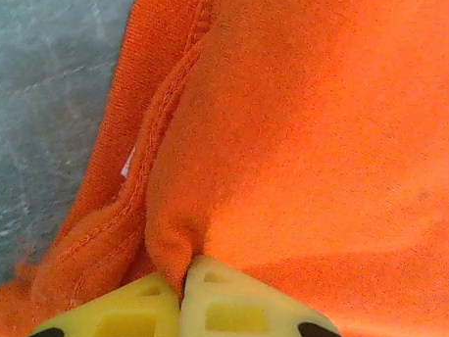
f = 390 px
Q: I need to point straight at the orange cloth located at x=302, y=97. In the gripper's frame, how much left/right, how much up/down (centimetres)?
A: Move the gripper 3.6 centimetres to the right and 3.2 centimetres up.
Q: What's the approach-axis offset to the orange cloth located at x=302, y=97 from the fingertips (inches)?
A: Approx. 1.7 inches.
